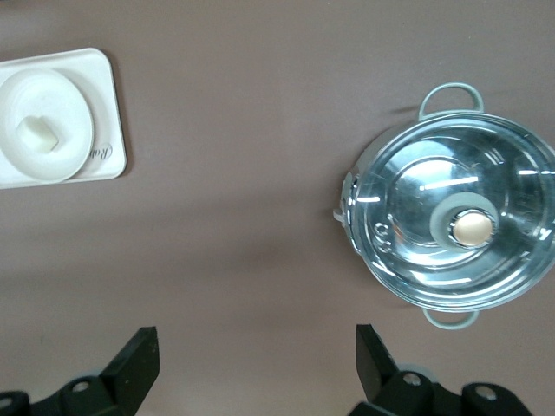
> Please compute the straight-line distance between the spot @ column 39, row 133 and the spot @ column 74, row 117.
6.3 cm
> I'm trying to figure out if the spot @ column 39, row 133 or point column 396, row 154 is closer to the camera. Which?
Point column 396, row 154
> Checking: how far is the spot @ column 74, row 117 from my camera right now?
59.5 cm
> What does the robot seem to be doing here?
Possibly reaching for the pot or its lid; it's not certain.
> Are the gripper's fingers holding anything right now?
No, they're empty.
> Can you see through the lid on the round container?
Yes, it's clear.
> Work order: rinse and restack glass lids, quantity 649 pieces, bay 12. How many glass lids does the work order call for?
649 pieces
